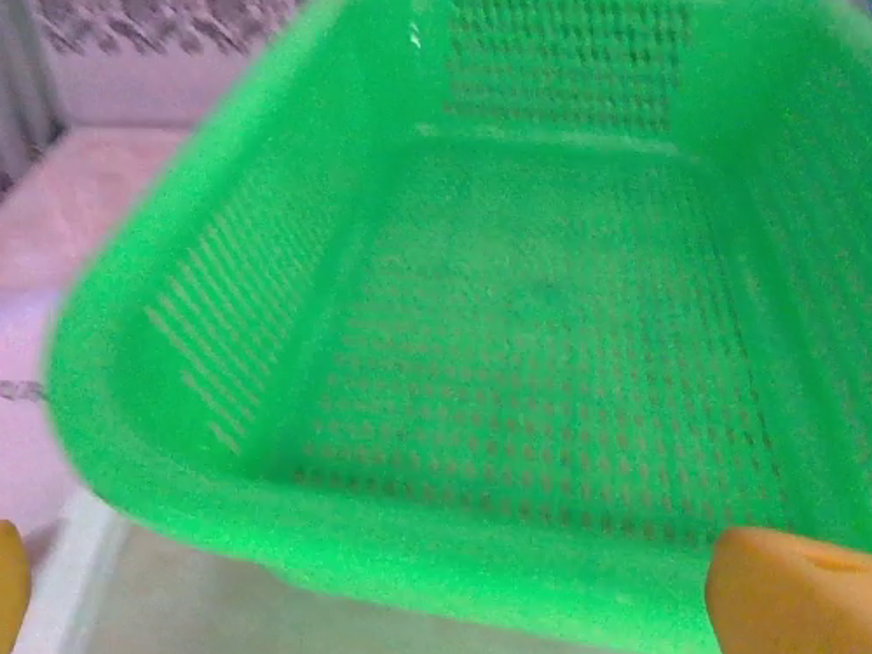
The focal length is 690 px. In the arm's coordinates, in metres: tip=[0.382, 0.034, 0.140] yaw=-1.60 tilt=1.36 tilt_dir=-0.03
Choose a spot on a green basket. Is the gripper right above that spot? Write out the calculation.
Green basket: at (337, 539)
Going straight down, the gripper lands: below the image
Offset right in the image ~ -0.005 m
Offset up in the image ~ 0.021 m
Image right, in the arm's axes = (cos(yaw), sin(yaw)) = (cos(-1.60), sin(-1.60)) = (-0.029, -1.000)
Image up, in the arm's axes = (-sin(yaw), cos(yaw)) = (1.000, -0.029)
Move = offset right * image right + offset up * image up = -0.005 * (-0.029, -1.000) + 0.021 * (1.000, -0.029) = (0.021, 0.004) m
Goal = tip + move = (0.382, 0.034) + (0.021, 0.004) = (0.403, 0.038) m
Length of the move = sqrt(0.021**2 + 0.004**2) = 0.021 m
Lined up (within 0.02 m)? 0.021 >= 0.02, so no
